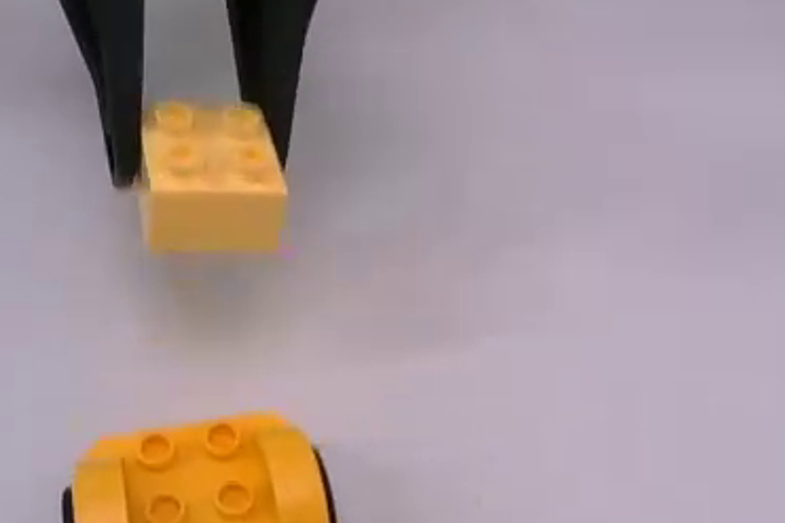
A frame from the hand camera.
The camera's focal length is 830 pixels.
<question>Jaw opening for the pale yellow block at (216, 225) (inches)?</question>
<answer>My estimate is 1.3 in.</answer>
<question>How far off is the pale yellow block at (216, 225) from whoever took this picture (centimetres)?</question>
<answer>The pale yellow block at (216, 225) sits about 19.1 cm away.</answer>
